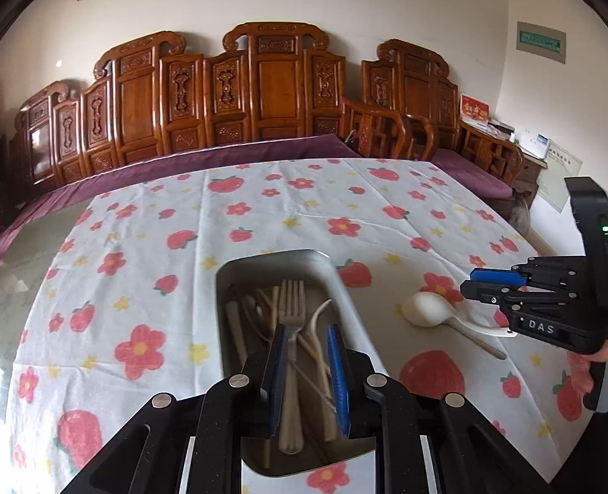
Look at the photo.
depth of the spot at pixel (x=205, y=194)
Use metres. Looks like 0.483 metres.
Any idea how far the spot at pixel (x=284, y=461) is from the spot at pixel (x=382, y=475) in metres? They're about 0.168 metres apart.
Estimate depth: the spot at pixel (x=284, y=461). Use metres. Around 0.153 metres.
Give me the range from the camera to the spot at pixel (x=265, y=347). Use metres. It's roughly 0.237 metres from the lens.
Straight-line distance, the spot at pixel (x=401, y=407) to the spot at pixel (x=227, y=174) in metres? Close to 0.581 metres.
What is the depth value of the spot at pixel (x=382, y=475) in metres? That's 0.040 metres.
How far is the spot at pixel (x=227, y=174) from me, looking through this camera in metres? I'd estimate 0.559 metres.
